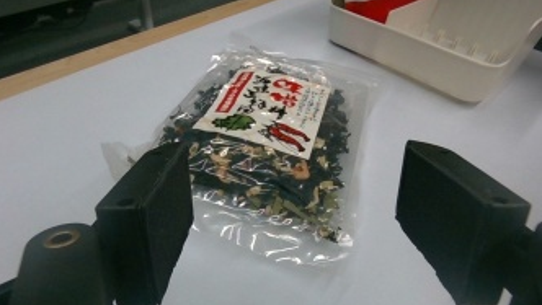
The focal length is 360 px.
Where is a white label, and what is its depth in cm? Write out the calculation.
Location: (265, 111)
Endpoints: (219, 96), (319, 123)
Size in the image = sqrt((319 - 219)**2 + (123 - 96)**2) = 104 px
Physical size ~ 9.7 cm
Distance from the camera = focal length * physical size / size in the image = 360 * 9.7 / 104 = 33.6 cm
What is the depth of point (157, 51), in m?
0.429
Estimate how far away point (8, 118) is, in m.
0.326
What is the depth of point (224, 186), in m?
0.262
